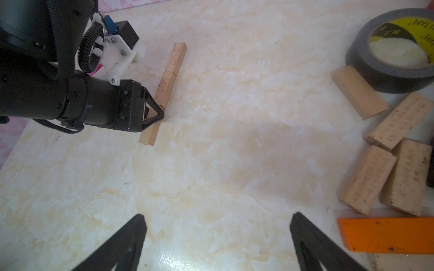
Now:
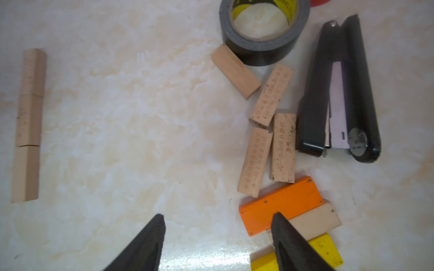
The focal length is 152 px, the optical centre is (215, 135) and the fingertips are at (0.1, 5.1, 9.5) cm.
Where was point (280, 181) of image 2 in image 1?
[399, 208]
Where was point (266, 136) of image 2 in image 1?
[388, 158]
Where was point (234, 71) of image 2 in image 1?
[359, 91]
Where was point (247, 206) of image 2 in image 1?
[351, 220]
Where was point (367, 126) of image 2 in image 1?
out of view
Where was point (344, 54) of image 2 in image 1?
out of view
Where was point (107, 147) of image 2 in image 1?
[216, 124]
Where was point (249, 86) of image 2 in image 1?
[374, 107]
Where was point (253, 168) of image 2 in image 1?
[367, 184]
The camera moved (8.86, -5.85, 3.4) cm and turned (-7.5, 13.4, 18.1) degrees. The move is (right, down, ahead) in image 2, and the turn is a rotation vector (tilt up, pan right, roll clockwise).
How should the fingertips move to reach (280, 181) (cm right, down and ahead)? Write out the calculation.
Match in image 1: (399, 208)
Lens distortion: small
Corrected for the turn = (399, 208) rotated by (7.5, -13.4, -18.1) degrees = (334, 132)
Parallax in x = 334 - 280 = 54 px
Pixels from centre = 334 - 215 = 119 px
Depth = (focal length · move right - pixels from centre · move ahead) / parallax = (152 · 8.86 - 119 · 3.4) / 54 = (1346.72 - 404.6) / 54 = 942.12 / 54 = 17.4 cm
Right of the camera ≈ 7.5 cm
Down from the camera ≈ 4.9 cm
From the fingertips = (right, down, depth) - fingertips = (7.5, 4.9, 17.4) - (0.1, 5.1, 9.5) = (7.4, -0.2, 7.9) cm
Between the fingers? no
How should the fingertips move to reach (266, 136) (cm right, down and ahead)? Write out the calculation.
Match in image 1: (388, 158)
Lens distortion: small
Corrected for the turn = (388, 158) rotated by (7.5, -13.4, -18.1) degrees = (320, 96)
Parallax in x = 320 - 266 = 54 px
Pixels from centre = 320 - 215 = 105 px
Depth = (focal length · move right - pixels from centre · move ahead) / parallax = (152 · 8.86 - 105 · 3.4) / 54 = (1346.72 - 357) / 54 = 989.72 / 54 = 18.3 cm
Right of the camera = (x - centre x) · depth / focal length = (266 - 215) · 18.3 / 152 = 6.1 cm
Down from the camera = (y - centre y) · depth / focal length = (136 - 135) · 18.3 / 152 = 0.1 cm
From the fingertips = (right, down, depth) - fingertips = (6.1, 0.1, 18.3) - (0.1, 5.1, 9.5) = (6.0, -5.0, 8.8) cm
Between the fingers? no
